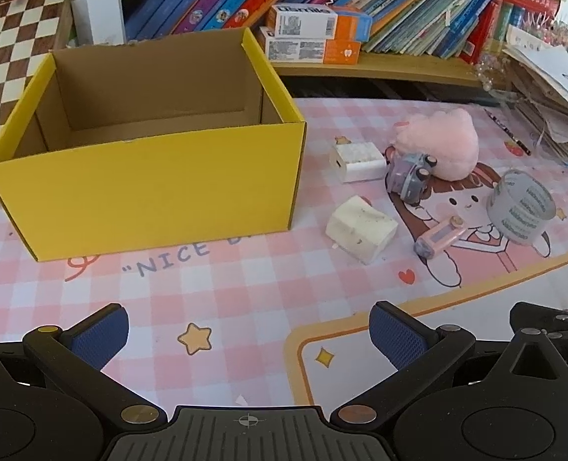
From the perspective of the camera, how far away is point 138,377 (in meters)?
0.238

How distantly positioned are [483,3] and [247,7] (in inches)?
17.06

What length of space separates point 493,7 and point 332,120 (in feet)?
1.390

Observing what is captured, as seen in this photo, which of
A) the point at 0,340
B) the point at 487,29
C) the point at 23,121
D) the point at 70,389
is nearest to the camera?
the point at 70,389

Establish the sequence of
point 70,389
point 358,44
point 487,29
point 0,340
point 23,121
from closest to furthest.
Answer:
point 70,389
point 0,340
point 23,121
point 358,44
point 487,29

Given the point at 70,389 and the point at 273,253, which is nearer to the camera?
the point at 70,389

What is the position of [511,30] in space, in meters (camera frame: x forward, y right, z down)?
(0.551, 0.458, -0.381)

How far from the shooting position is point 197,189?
0.894 ft

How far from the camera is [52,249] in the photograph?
0.278 metres

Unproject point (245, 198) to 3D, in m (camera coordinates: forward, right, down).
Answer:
(0.294, -0.031, -0.025)

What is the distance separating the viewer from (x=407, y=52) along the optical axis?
0.581m

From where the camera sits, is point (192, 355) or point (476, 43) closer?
point (192, 355)

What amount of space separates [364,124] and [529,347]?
438 millimetres

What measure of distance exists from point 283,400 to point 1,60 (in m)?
0.485

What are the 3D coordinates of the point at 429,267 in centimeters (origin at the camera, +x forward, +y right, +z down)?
(33.4, 13.9, 3.5)

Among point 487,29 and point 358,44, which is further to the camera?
point 487,29

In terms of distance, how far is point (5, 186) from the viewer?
0.705 feet

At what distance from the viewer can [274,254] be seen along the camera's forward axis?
1.063 feet

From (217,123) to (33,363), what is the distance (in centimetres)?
40.4

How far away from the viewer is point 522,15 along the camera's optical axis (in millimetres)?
586

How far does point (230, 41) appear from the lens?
38.5 centimetres

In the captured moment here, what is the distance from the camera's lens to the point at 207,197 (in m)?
0.281

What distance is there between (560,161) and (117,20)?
0.711 meters
